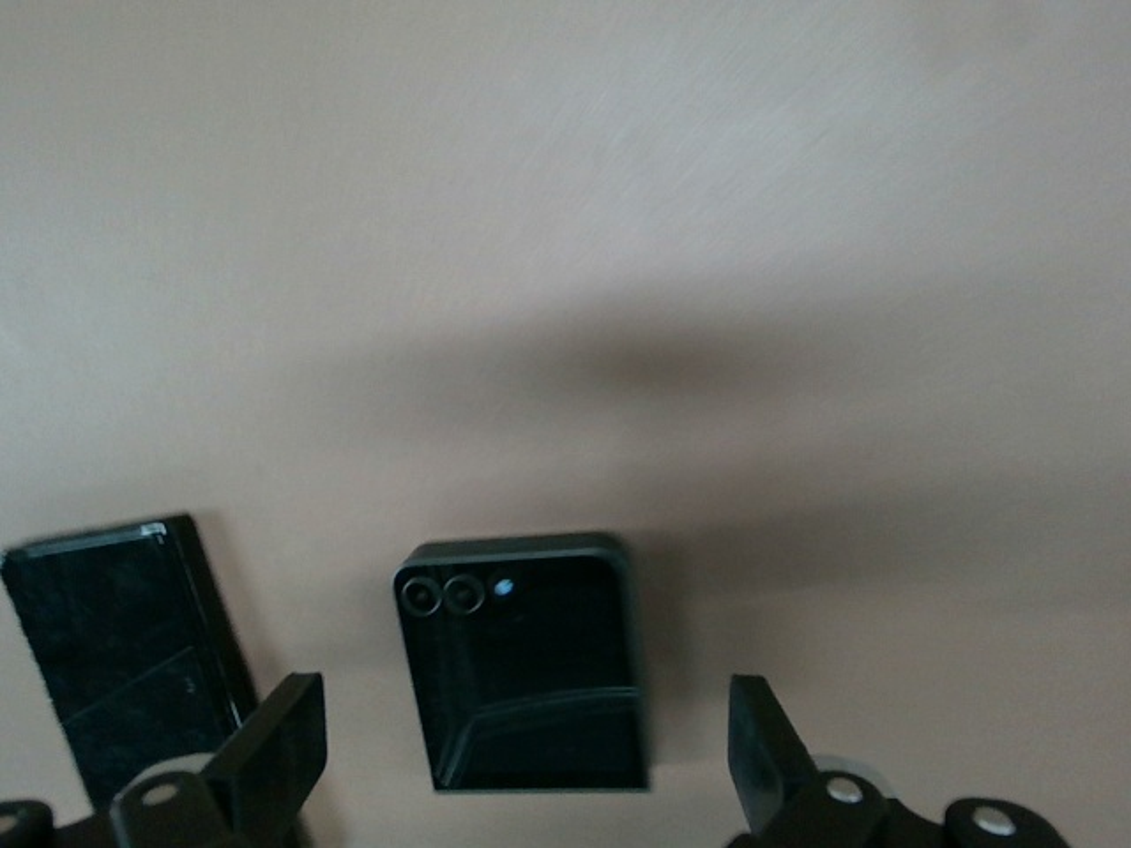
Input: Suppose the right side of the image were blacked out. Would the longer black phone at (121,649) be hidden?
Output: No
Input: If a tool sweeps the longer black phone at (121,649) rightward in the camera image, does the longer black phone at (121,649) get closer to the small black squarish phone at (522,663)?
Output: Yes
